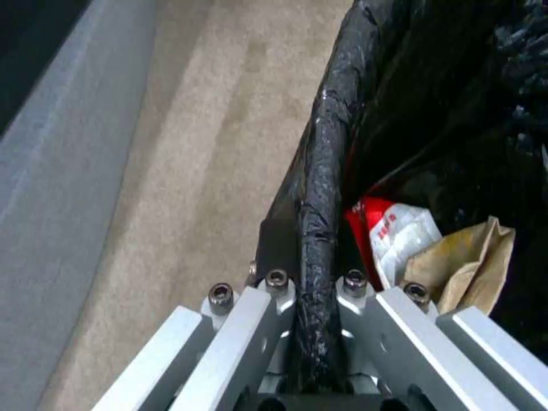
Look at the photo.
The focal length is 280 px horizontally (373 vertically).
Tell me whether the tan-brown wrapper located at (464,260) is closer to the camera than the red-and-white packet located at (394,231). yes
Tell me whether the spot at pixel (421,206) is closer to the camera than the spot at pixel (188,241). yes
Tell me whether the spot at pixel (8,89) is closer to the camera than the spot at pixel (111,338). yes
Tell me whether the spot at pixel (92,29) is closer to the camera than the spot at pixel (21,85). no
